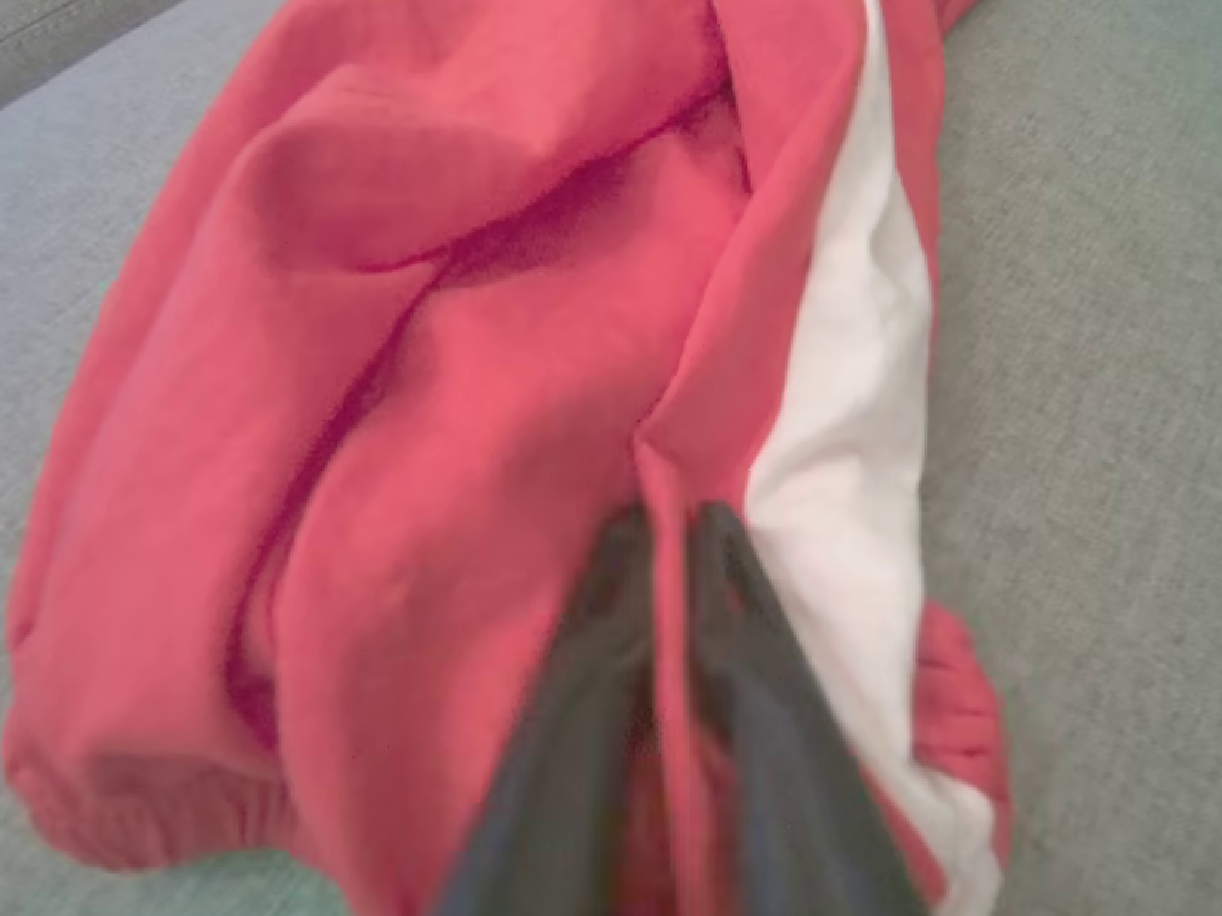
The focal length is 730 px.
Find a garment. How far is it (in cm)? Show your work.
Position in the image: (432, 345)
Edge pixels: (54, 434), (922, 434)
Apparent size = 922 - 54 = 868 px
True size ~ 13.2 cm
Depth = focal length * true size / apparent size = 730 * 13.2 / 868 = 11.1 cm
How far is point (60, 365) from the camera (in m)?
0.145
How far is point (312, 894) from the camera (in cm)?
9.8
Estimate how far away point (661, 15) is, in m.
0.136
